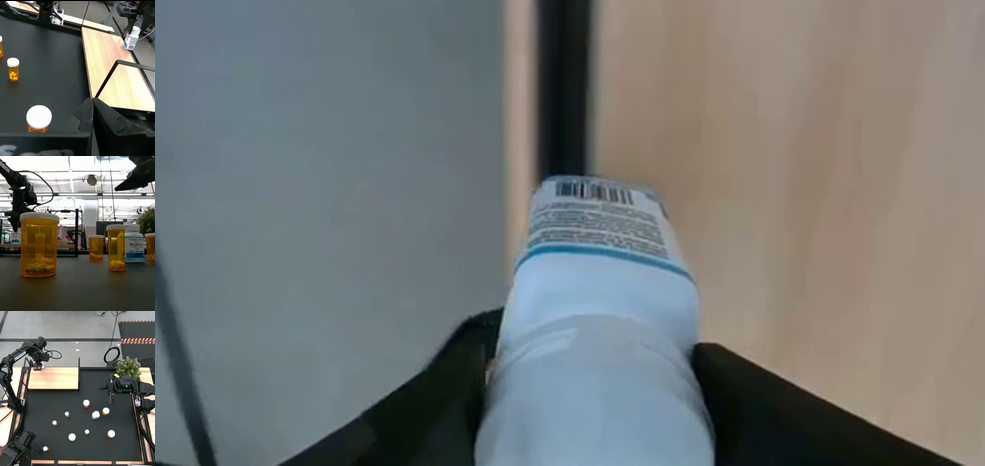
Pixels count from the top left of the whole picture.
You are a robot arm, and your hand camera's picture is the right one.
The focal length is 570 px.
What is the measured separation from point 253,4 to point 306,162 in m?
0.225

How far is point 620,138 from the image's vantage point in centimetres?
15.7

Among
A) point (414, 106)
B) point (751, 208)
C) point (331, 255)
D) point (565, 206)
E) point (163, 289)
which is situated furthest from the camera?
point (163, 289)

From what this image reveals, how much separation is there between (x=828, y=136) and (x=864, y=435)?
0.322ft

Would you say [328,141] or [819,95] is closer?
[819,95]

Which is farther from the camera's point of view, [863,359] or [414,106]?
[414,106]

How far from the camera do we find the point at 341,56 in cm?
78.8

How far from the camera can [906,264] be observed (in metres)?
0.154

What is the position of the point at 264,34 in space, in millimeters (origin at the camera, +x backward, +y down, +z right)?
(-799, -280, -430)

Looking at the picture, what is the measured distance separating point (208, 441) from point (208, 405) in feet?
0.347

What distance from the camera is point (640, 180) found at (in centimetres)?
16.0

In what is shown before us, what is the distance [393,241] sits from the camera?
2.914 ft

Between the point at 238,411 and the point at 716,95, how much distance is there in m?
1.231

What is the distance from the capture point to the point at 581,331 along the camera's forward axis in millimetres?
91

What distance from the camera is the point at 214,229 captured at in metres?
0.937

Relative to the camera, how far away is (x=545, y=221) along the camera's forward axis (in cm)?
12.1

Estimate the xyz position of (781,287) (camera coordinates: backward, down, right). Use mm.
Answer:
(-162, 16, 60)
